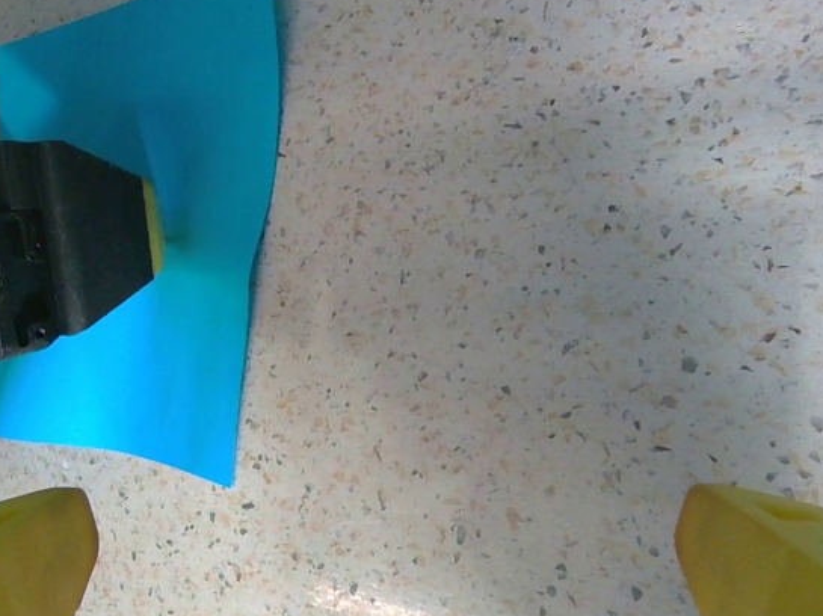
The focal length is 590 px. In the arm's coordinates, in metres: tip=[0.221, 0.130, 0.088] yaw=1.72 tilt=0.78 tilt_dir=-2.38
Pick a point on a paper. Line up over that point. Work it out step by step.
Paper: at (159, 83)
Going straight down, the gripper lands at: (528, 461)
Offset right in the picture ≈ -0.151 m
Offset up in the picture ≈ 0.152 m
Picture right, in the arm's axes = (cos(yaw), sin(yaw)) = (cos(1.72), sin(1.72)) = (-0.149, 0.989)
Picture up, in the arm's axes = (-sin(yaw), cos(yaw)) = (-0.989, -0.149)
Move = offset right × picture right + offset up × picture up = -0.151 × (-0.149, 0.989) + 0.152 × (-0.989, -0.149) = (-0.128, -0.172) m
New position = tip + move = (0.221, 0.130) + (-0.128, -0.172) = (0.093, -0.042) m
Length of the move = √((-0.128)² + (-0.172)²) = 0.214 m
Lined up already (within 0.02 m)? 0.214 ≥ 0.02, so no
